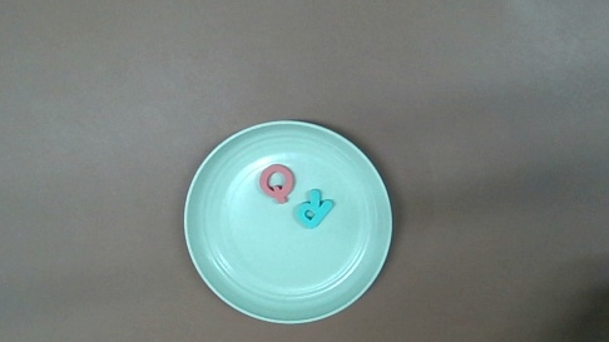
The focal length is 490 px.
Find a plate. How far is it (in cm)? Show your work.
Location: (287, 216)
Endpoints: (184, 222), (391, 222)
Apparent size = 391 - 184 = 207 px
Actual size ≈ 19.9 cm
Distance from the camera = focal length × actual size / apparent size = 490 × 19.9 / 207 = 47.1 cm
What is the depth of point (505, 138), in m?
0.462
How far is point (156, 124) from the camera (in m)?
0.479
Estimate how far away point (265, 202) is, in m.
0.483
